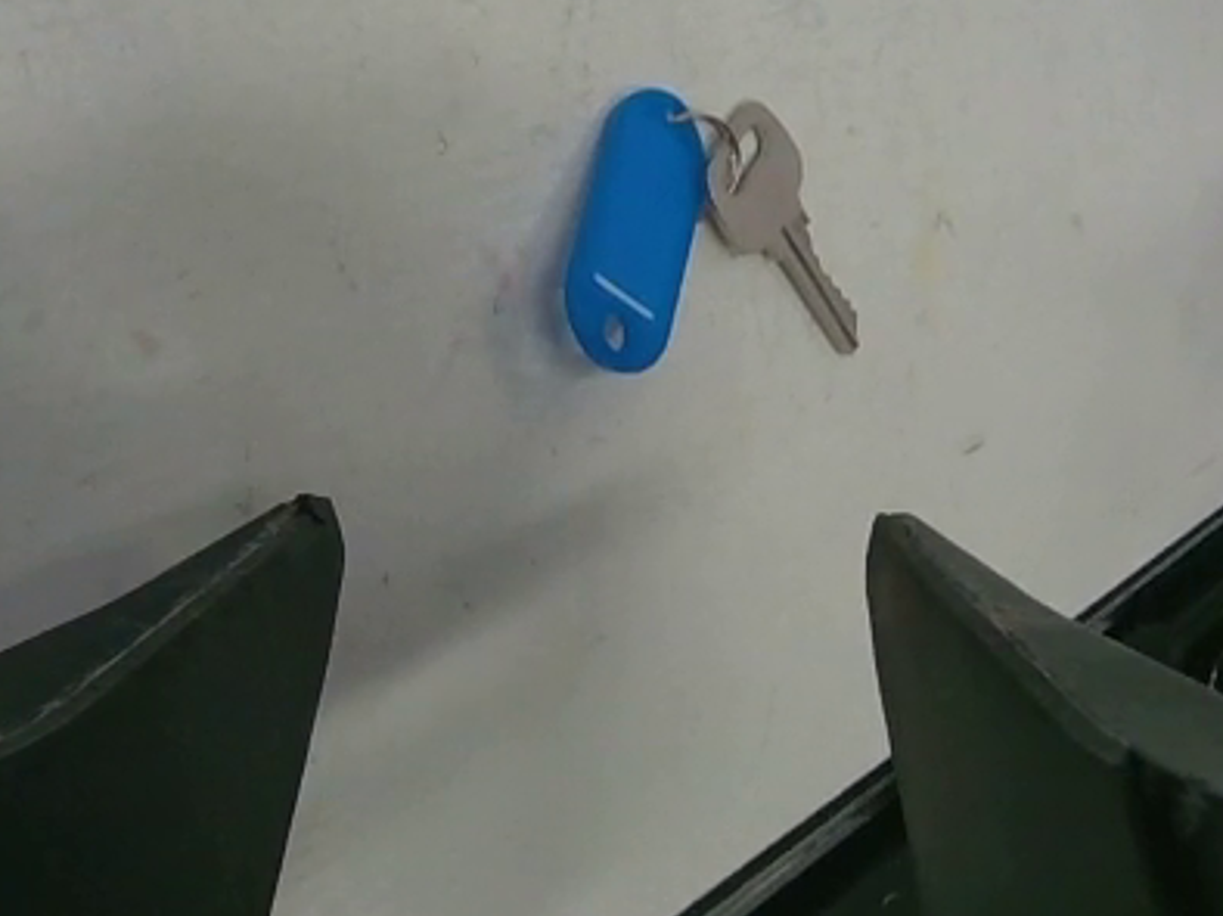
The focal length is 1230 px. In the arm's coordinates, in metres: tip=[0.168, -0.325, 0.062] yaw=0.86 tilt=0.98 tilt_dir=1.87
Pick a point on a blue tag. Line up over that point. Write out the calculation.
Blue tag: pixel (634, 234)
Spot straight below the gripper: (422, 479)
Error right in the image ≈ 0.030 m
Error up in the image ≈ 0.037 m
Image right, in the arm's axes = (cos(yaw), sin(yaw)) = (cos(0.86), sin(0.86)) = (0.652, 0.758)
Image up, in the arm's axes = (-sin(yaw), cos(yaw)) = (-0.758, 0.652)
Move = error right × image right + error up × image up = 0.030 × (0.652, 0.758) + 0.037 × (-0.758, 0.652) = (-0.008, 0.047) m
Goal = tip + move = (0.168, -0.325) + (-0.008, 0.047) = (0.160, -0.278) m
Length of the move = √((-0.008)² + 0.047²) = 0.048 m
Lined up before moving (within 0.02 m)? 0.048 ≥ 0.02, so no
